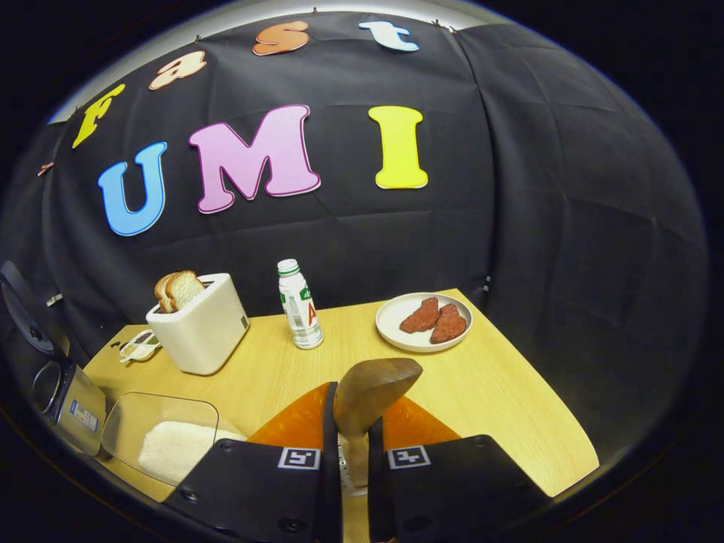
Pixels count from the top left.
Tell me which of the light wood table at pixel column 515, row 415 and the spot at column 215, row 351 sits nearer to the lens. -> the light wood table at pixel column 515, row 415
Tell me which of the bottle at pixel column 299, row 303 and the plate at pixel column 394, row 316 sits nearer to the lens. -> the bottle
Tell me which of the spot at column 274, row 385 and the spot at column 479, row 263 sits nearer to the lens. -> the spot at column 274, row 385
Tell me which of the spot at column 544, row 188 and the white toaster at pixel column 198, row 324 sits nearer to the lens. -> the white toaster at pixel column 198, row 324
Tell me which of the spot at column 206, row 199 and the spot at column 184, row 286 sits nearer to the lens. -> the spot at column 184, row 286
